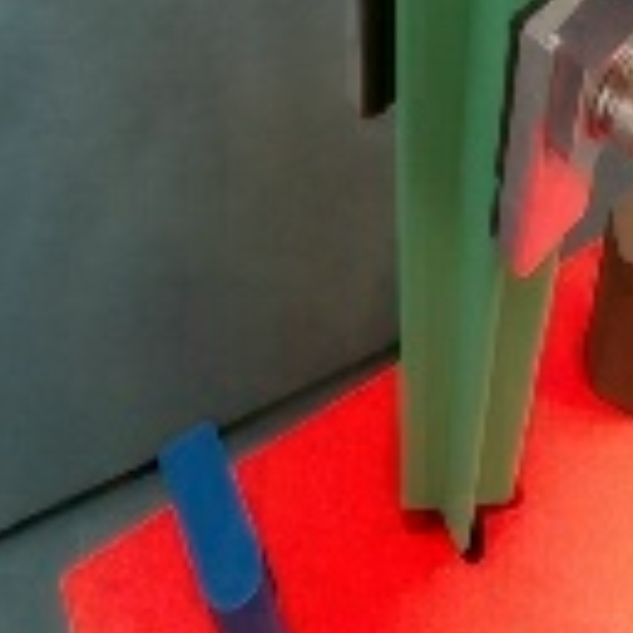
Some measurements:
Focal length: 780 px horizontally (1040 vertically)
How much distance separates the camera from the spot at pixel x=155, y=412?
311 millimetres
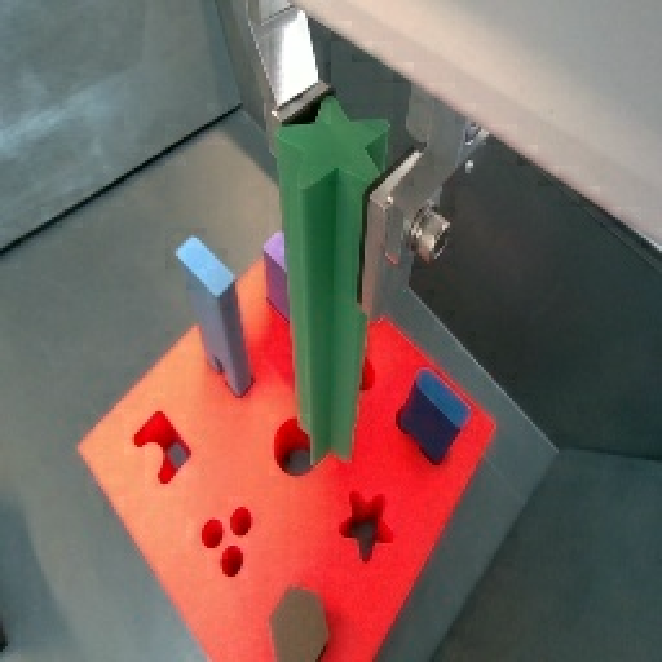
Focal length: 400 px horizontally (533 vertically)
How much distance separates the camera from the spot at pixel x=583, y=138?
63 millimetres
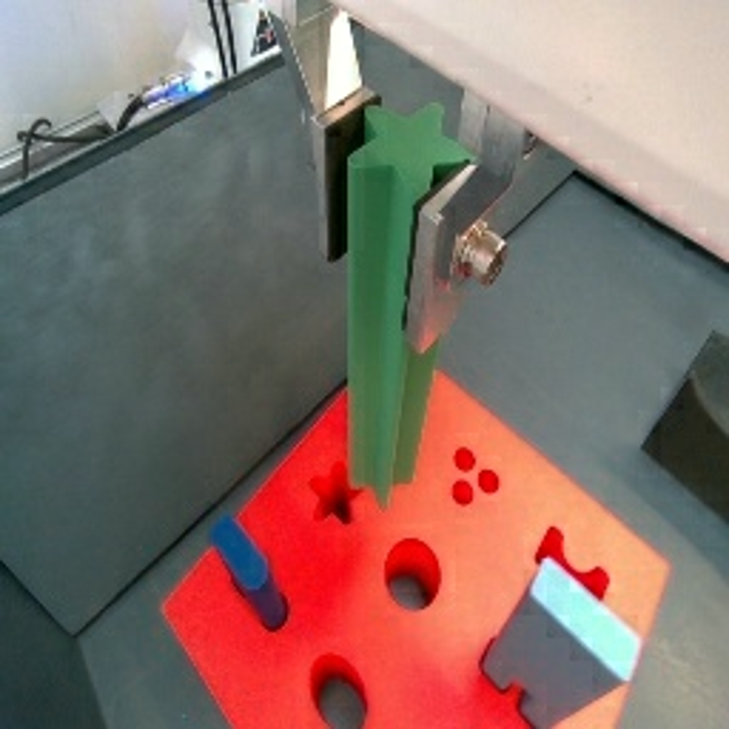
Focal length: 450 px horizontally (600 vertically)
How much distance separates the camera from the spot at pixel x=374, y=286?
150 millimetres
